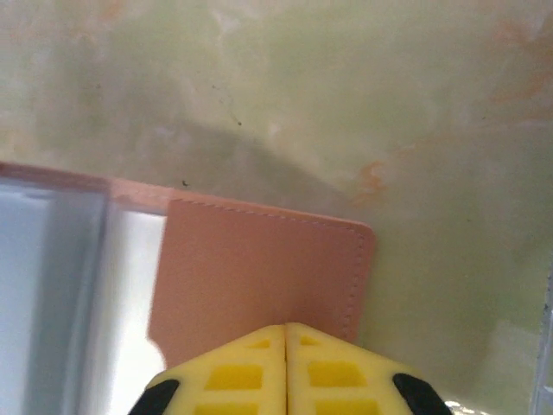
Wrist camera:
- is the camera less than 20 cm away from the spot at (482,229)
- yes
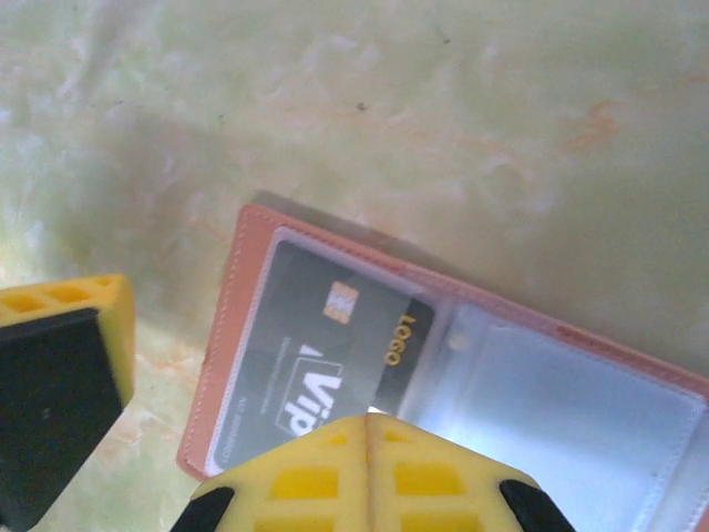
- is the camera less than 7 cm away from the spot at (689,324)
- no
